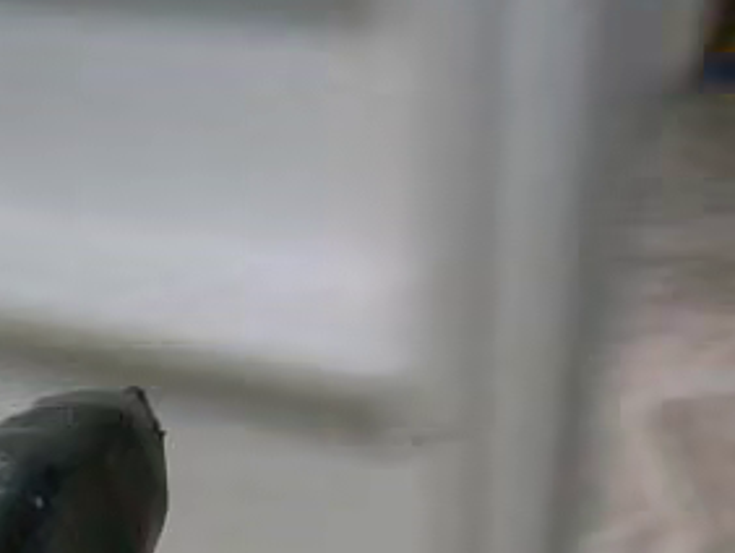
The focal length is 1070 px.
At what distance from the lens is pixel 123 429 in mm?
91

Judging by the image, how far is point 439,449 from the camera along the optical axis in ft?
1.44

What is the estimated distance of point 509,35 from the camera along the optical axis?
0.35 m

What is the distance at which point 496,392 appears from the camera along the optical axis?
1.412 feet

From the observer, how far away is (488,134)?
37.2 cm

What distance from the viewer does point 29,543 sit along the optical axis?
0.07 m

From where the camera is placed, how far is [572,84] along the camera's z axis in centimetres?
36.8

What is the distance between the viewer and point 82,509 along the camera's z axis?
0.258ft

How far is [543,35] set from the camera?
14.05 inches
